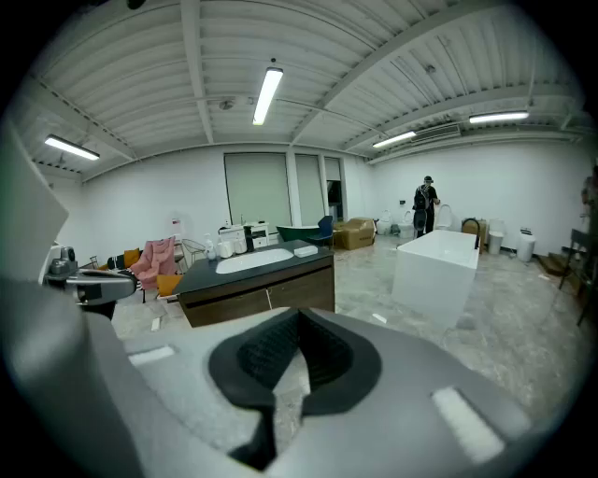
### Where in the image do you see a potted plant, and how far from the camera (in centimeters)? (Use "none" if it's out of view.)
none

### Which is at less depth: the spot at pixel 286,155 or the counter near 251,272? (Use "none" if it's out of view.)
The counter near 251,272 is closer to the camera.

